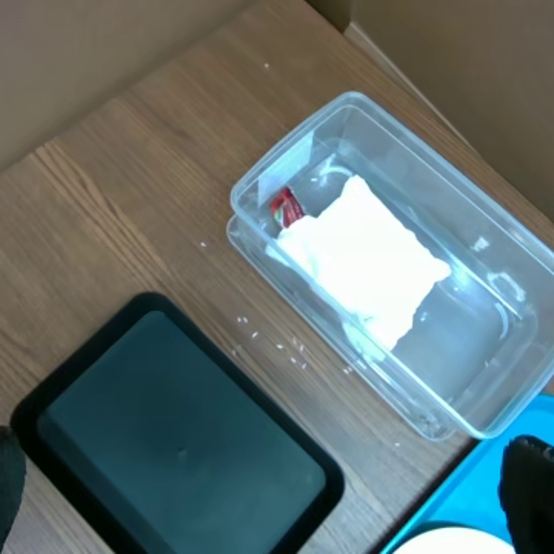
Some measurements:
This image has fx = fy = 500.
[request] For this image, determine the depth of the black tray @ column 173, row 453. (in m)
[reply] around 0.482 m
[request] Is the black tray sitting left or right of the fingertips?
[reply] left
